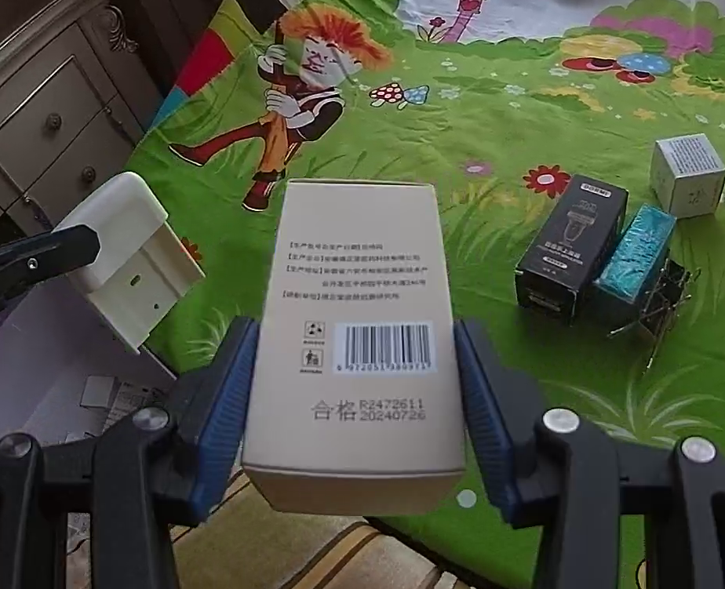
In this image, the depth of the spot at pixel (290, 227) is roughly 133 millimeters.
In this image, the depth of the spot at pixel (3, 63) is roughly 468 millimeters.
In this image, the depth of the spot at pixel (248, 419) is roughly 103 millimeters.
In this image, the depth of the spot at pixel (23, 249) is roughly 167 millimeters.
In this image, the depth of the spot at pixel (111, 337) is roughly 506 millimeters.
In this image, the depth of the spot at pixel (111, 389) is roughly 415 millimeters.
